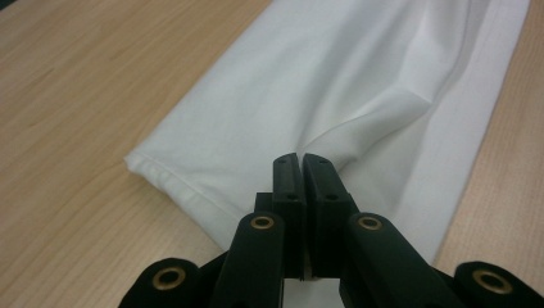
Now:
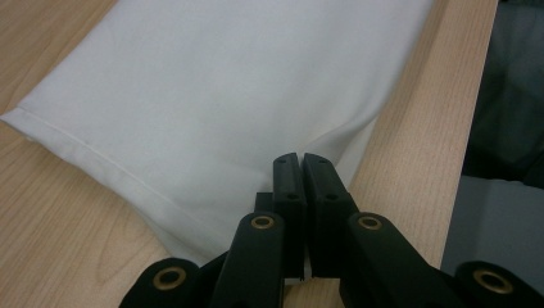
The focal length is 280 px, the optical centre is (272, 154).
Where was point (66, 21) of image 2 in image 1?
[177, 79]
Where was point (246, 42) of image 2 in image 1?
[339, 115]
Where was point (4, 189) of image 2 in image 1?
[130, 225]
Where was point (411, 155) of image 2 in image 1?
[499, 240]
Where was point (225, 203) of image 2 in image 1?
hidden
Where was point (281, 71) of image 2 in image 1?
[371, 145]
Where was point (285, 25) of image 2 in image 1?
[374, 101]
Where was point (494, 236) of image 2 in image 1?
out of view
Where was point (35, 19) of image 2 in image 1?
[152, 76]
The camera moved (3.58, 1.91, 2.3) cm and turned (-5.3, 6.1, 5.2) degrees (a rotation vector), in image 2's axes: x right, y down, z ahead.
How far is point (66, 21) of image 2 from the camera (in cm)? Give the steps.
Match in image 1: (177, 79)
Lens distortion: small
Without the rotation = (177, 79) rotated by (5.3, -6.1, -5.2) degrees = (131, 57)
Shift in x = 131 - 66 = 65 px
Pixels from centre = 131 - 272 = -141 px
Depth = (focal length * move right - pixels from centre * move ahead) / shift = (280 * 3.58 - (-141) * 2.3) / 65 = (1002.4 - (-324.3)) / 65 = 1326.7 / 65 = 20.4 cm
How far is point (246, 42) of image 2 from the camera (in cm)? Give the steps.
Match in image 1: (339, 115)
Lens distortion: small
Without the rotation = (339, 115) rotated by (5.3, -6.1, -5.2) degrees = (304, 85)
Shift in x = 304 - 246 = 58 px
Pixels from centre = 304 - 272 = 32 px
Depth = (focal length * move right - pixels from centre * move ahead) / shift = (280 * 3.58 - 32 * 2.3) / 58 = (1002.4 - 73.6) / 58 = 928.8 / 58 = 16.0 cm
